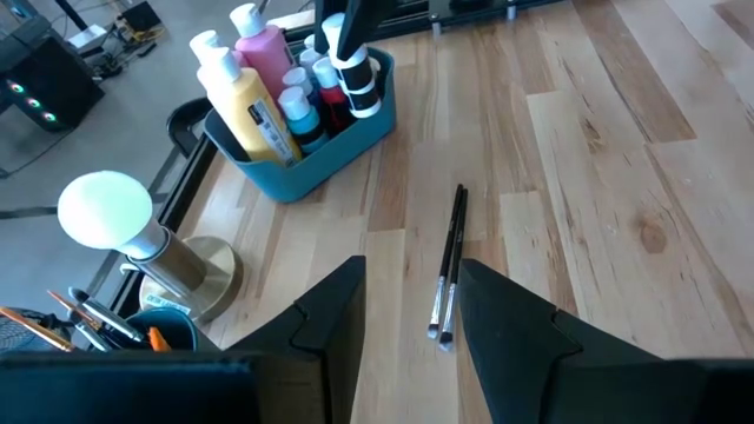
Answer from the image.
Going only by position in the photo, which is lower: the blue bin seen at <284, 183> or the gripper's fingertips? the gripper's fingertips
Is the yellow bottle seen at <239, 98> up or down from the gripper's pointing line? up
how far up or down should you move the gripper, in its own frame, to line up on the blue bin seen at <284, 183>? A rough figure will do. down: 0.05 meters
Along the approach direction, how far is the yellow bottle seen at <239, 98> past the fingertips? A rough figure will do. approximately 0.25 meters
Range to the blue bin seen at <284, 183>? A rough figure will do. approximately 0.39 meters
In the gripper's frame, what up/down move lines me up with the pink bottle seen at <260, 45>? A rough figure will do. up: 0.09 meters
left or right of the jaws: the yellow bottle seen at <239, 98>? left
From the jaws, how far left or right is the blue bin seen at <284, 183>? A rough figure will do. left: 0.11 meters
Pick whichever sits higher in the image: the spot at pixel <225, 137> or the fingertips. the spot at pixel <225, 137>
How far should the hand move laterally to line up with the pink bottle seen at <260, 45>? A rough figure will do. left: 0.13 meters
